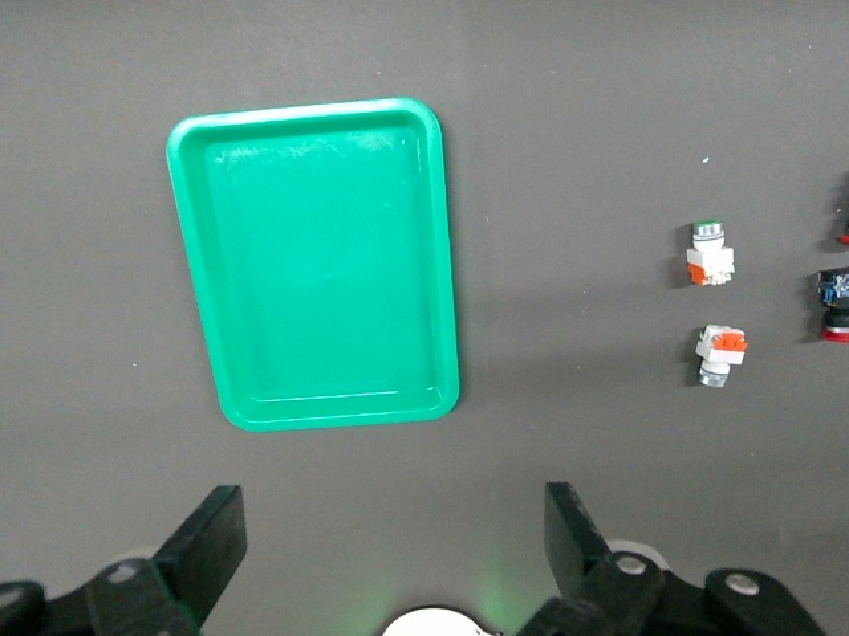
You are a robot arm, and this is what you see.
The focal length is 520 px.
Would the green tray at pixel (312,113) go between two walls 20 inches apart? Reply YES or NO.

YES

